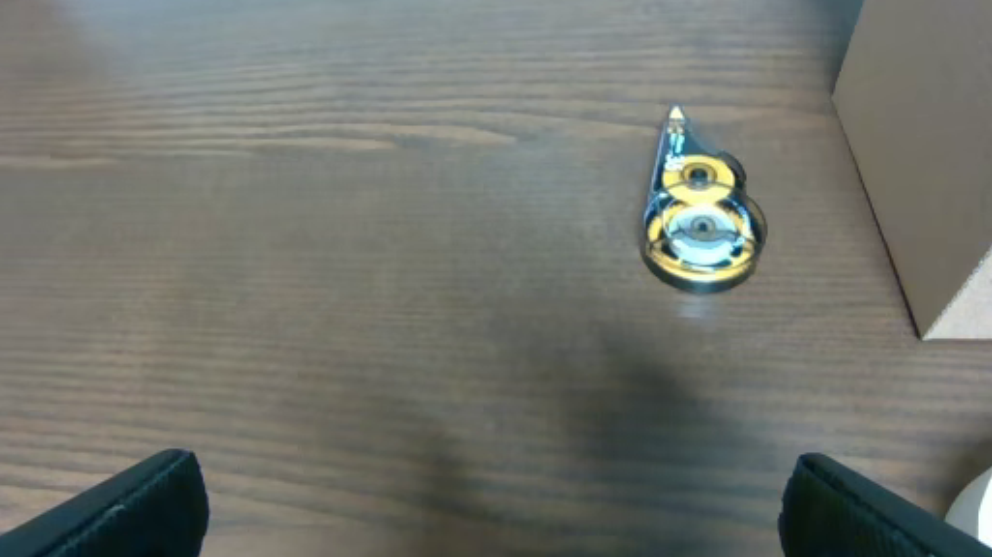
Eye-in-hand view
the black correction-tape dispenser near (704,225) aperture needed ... 45 millimeters
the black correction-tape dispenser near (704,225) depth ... 245 millimeters
